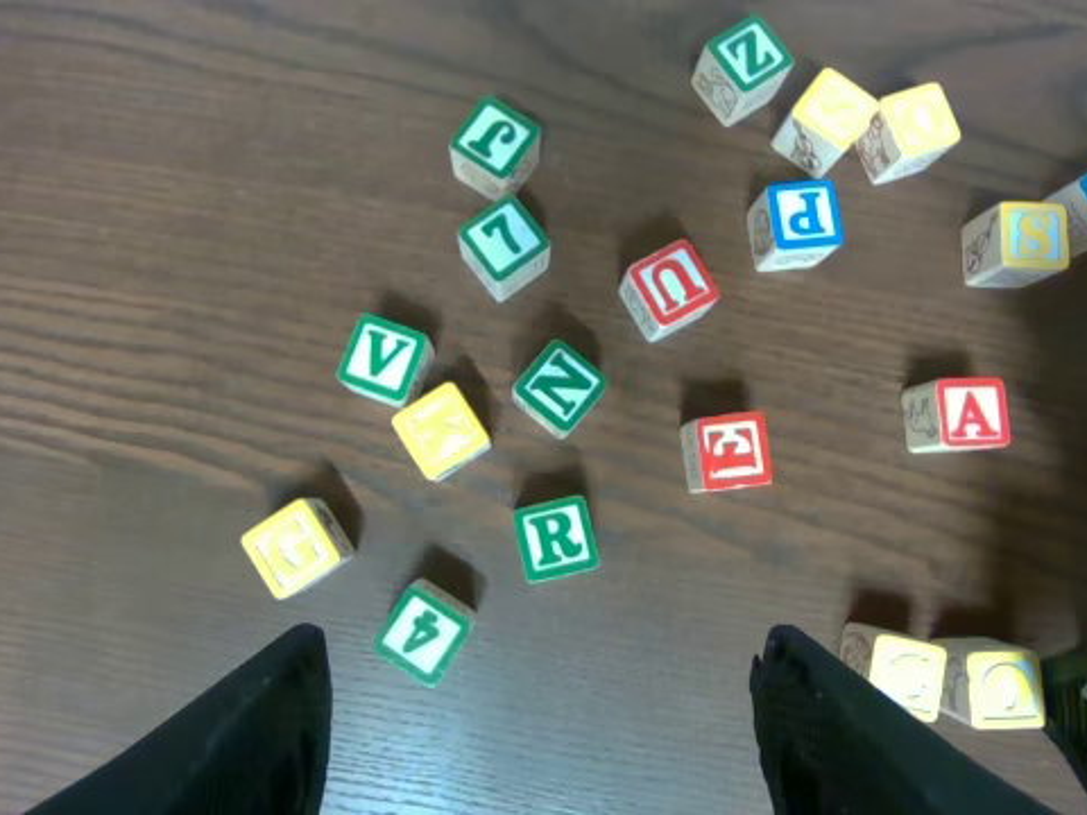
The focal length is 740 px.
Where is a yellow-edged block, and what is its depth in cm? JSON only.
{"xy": [438, 429], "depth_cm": 30.0}
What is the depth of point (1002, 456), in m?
0.336
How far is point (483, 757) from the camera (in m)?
0.312
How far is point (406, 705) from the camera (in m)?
0.314
